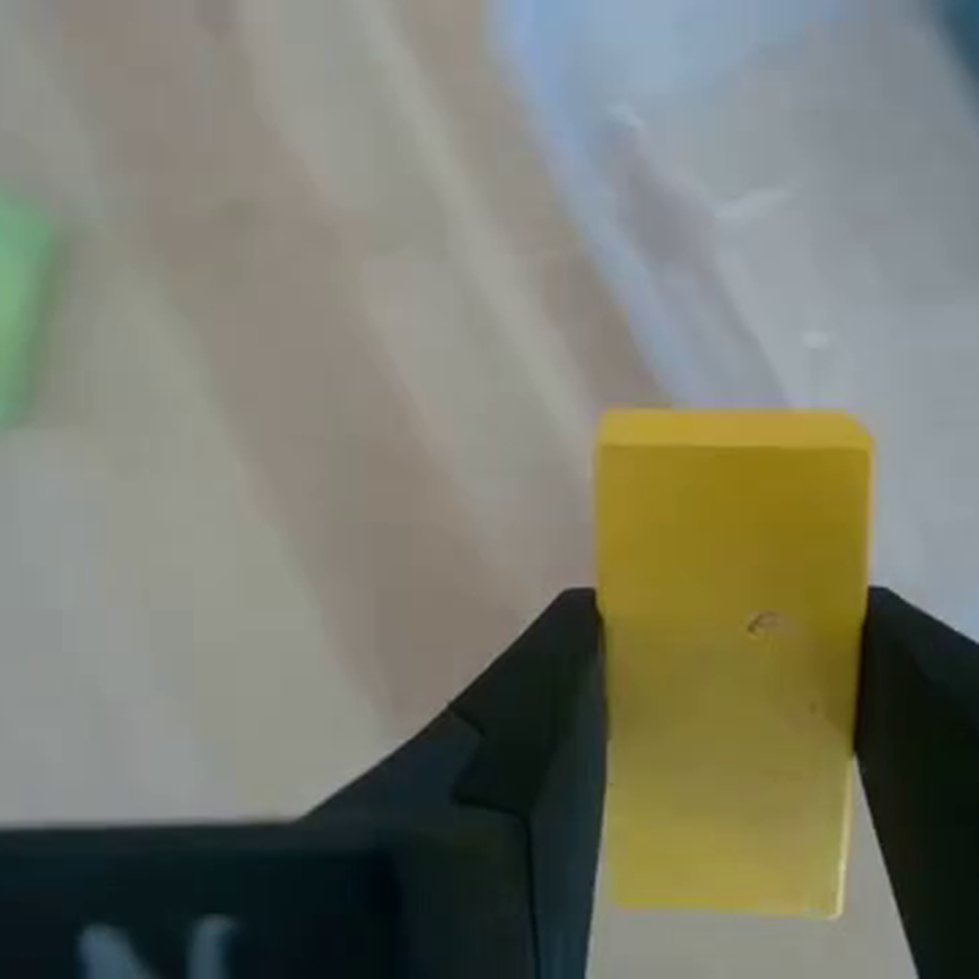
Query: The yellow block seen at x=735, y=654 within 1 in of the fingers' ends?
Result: Yes
